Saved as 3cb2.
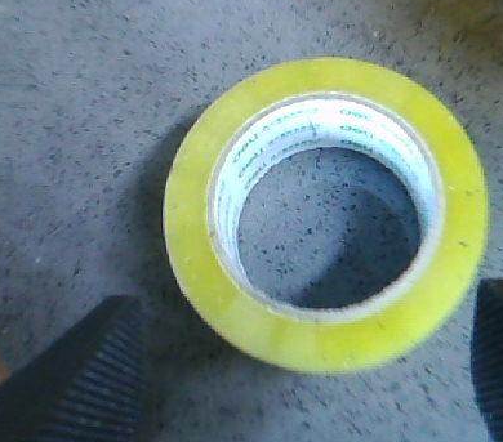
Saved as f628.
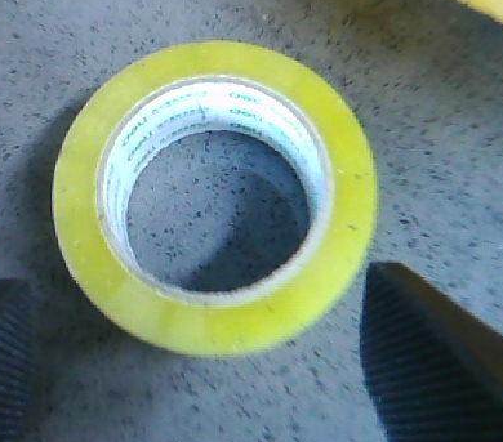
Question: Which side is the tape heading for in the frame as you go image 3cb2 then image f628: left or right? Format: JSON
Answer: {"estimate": "left"}

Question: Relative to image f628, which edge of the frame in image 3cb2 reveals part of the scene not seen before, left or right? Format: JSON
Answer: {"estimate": "left"}

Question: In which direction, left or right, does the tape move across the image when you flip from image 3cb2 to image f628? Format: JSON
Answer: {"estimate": "left"}

